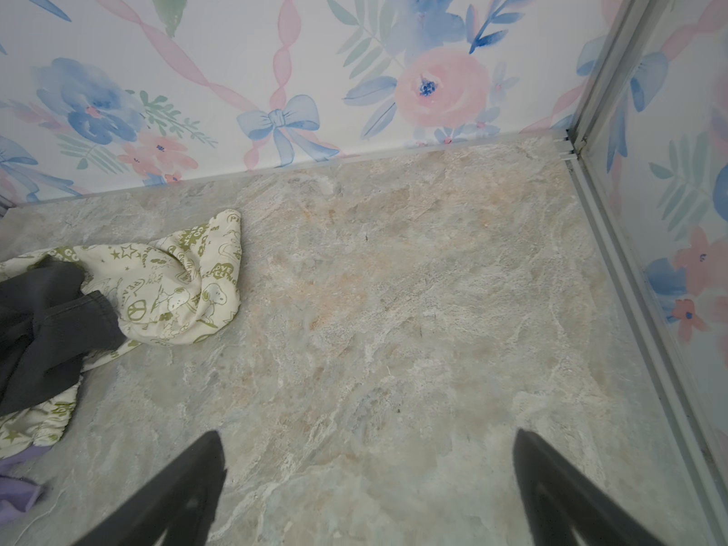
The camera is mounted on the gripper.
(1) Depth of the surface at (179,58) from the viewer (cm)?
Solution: 45.2 cm
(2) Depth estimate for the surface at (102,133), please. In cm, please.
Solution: 55.6 cm
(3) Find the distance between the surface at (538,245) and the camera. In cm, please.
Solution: 41.3 cm
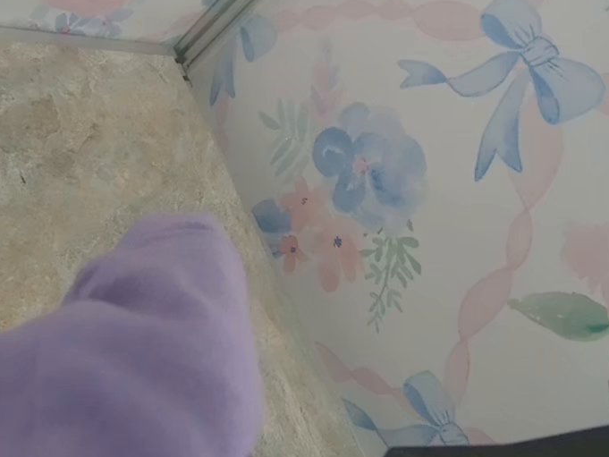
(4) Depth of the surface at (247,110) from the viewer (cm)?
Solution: 85.4 cm
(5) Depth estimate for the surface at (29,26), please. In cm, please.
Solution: 63.8 cm
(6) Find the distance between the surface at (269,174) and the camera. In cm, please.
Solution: 85.3 cm
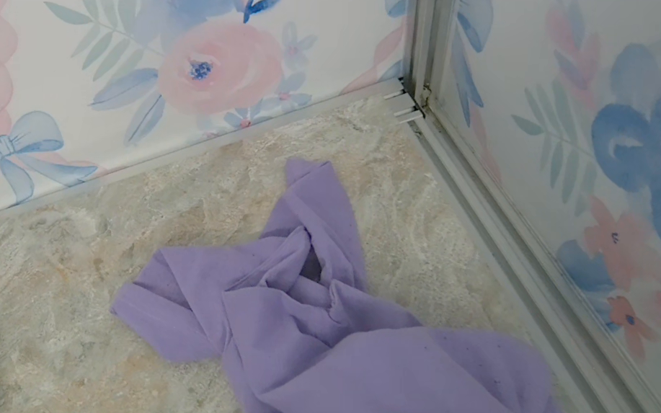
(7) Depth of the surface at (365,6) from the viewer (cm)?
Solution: 55.8 cm
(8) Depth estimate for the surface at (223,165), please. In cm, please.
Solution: 56.3 cm
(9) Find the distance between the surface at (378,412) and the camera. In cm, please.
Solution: 35.6 cm
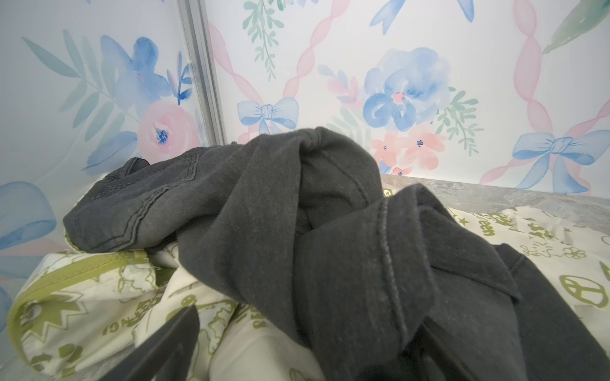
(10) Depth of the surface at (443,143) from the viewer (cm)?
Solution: 43.3 cm
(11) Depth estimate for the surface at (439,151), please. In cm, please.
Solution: 44.2 cm
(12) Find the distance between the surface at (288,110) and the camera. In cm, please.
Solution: 46.6 cm
